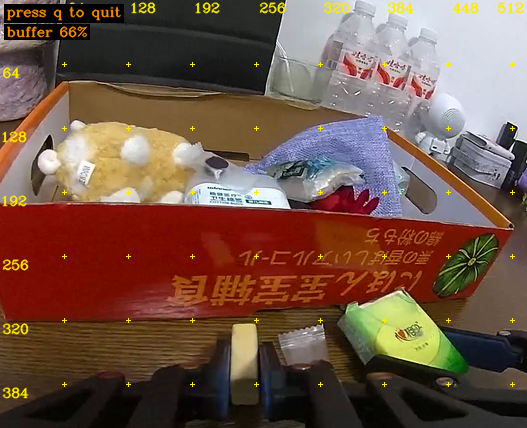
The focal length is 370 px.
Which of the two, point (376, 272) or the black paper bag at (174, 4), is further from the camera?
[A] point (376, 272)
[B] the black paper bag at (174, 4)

[B] the black paper bag at (174, 4)

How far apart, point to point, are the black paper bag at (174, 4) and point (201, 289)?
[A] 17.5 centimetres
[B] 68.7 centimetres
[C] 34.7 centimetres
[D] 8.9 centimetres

[C] 34.7 centimetres

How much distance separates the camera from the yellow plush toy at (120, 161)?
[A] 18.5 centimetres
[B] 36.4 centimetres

[A] 18.5 centimetres

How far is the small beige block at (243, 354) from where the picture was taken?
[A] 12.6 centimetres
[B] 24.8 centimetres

[A] 12.6 centimetres

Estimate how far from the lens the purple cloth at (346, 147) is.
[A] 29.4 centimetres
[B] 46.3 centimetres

[A] 29.4 centimetres

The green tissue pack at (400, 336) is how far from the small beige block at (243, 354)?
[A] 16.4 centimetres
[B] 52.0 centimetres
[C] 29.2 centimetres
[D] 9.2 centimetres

[D] 9.2 centimetres

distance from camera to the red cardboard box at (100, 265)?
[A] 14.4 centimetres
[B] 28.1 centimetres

[A] 14.4 centimetres

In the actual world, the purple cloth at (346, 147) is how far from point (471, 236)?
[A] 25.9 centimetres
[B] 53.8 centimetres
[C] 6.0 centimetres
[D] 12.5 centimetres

[D] 12.5 centimetres

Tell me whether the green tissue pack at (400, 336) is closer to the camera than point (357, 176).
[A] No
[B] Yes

[B] Yes

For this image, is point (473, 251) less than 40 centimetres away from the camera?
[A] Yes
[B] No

[A] Yes

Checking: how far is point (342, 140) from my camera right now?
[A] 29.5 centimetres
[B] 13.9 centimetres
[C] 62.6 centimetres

[A] 29.5 centimetres

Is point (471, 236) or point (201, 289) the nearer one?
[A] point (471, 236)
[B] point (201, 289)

[B] point (201, 289)

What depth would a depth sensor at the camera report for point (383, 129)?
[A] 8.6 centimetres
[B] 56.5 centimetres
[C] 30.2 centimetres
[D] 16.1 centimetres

[C] 30.2 centimetres

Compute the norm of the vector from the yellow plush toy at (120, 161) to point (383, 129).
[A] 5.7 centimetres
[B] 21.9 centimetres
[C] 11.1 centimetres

[B] 21.9 centimetres

